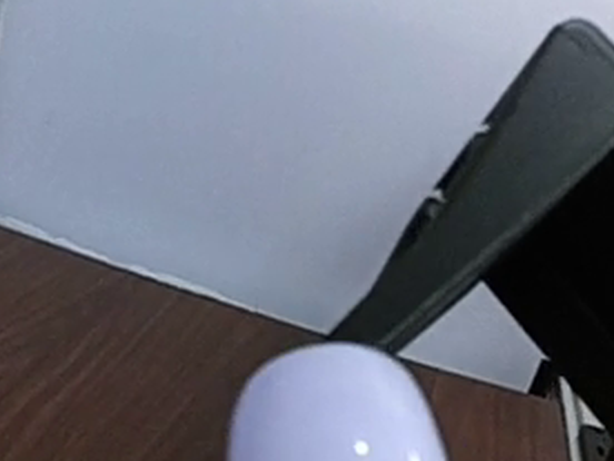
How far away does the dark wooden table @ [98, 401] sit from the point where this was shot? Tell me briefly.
Maybe 55.2 centimeters.
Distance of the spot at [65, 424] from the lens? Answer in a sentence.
I'd say 51.4 centimeters.
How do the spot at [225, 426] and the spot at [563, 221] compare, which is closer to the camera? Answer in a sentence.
It looks like the spot at [563, 221] is nearer.
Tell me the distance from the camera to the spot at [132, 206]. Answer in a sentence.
It's roughly 82.3 centimeters from the lens.
